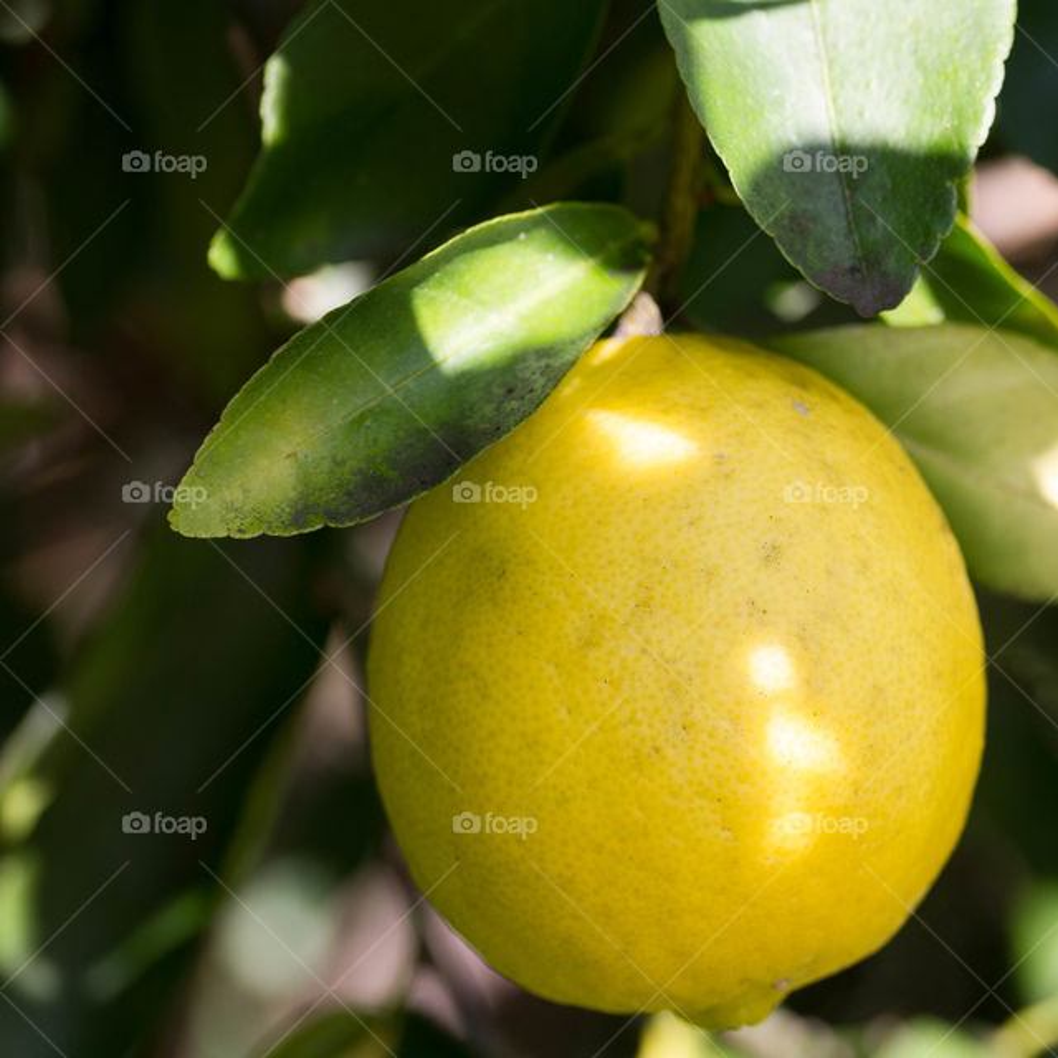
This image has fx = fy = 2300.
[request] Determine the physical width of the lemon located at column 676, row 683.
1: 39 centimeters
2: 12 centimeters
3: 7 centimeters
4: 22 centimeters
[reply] 3
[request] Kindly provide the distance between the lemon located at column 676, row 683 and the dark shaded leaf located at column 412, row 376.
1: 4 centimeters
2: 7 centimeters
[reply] 1
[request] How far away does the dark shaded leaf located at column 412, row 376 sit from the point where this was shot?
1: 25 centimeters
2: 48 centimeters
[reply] 1
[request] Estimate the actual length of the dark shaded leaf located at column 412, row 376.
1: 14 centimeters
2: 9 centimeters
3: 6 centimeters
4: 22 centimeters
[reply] 3
